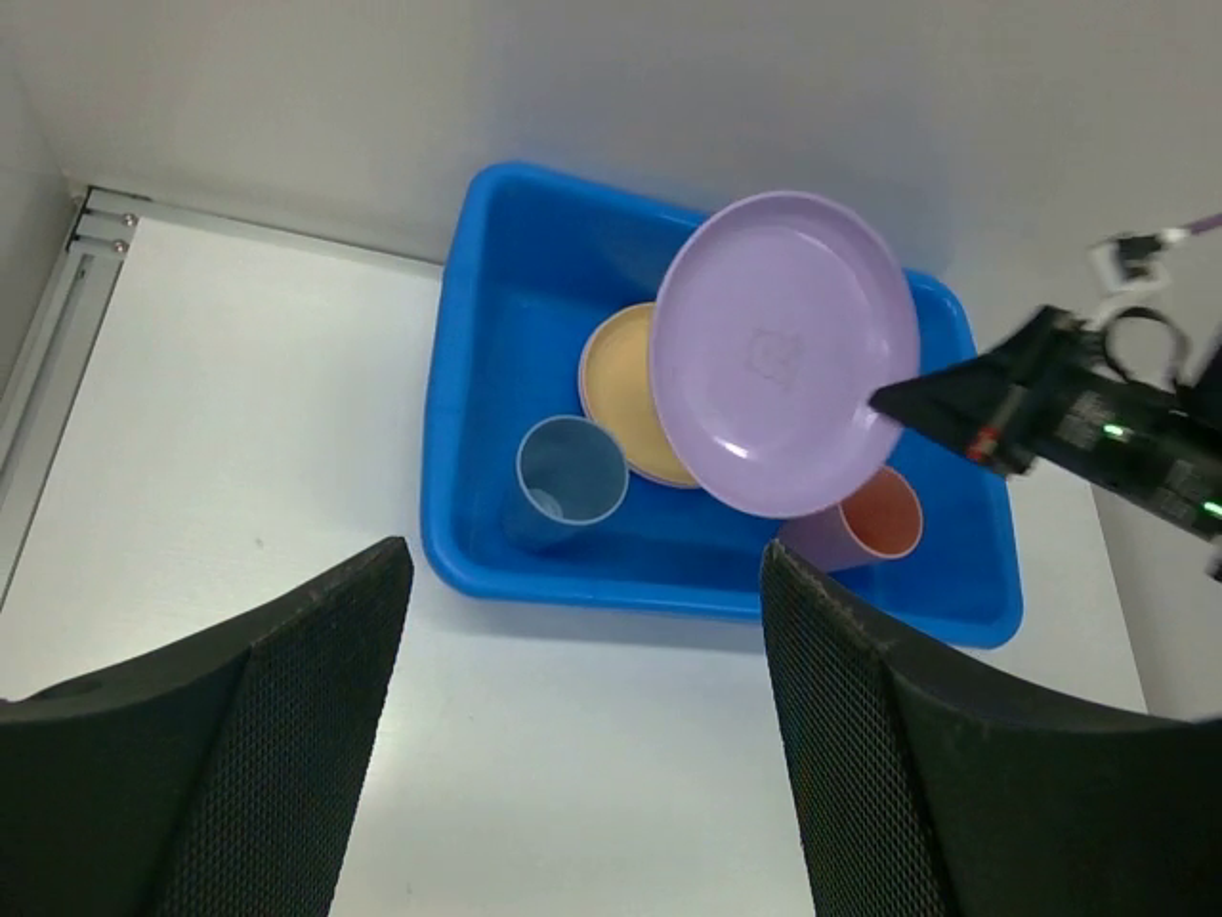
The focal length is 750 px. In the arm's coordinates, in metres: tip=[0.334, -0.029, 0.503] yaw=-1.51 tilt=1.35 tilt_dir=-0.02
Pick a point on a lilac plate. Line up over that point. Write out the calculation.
Lilac plate: pixel (787, 316)
Spot straight below the gripper: (385, 753)
Gap right in the picture ≈ 0.198 m
Gap up in the picture ≈ 0.250 m
Picture right, in the arm's axes = (cos(yaw), sin(yaw)) = (cos(-1.51), sin(-1.51)) = (0.061, -0.998)
Picture up, in the arm's axes = (-sin(yaw), cos(yaw)) = (0.998, 0.061)
Move = gap right × picture right + gap up × picture up = 0.198 × (0.061, -0.998) + 0.250 × (0.998, 0.061) = (0.262, -0.182) m
New position = tip + move = (0.334, -0.029) + (0.262, -0.182) = (0.596, -0.211) m
Length of the move = √(0.262² + (-0.182)²) = 0.319 m
Lined up before the move (within 0.02 m)? 0.319 ≥ 0.02, so no
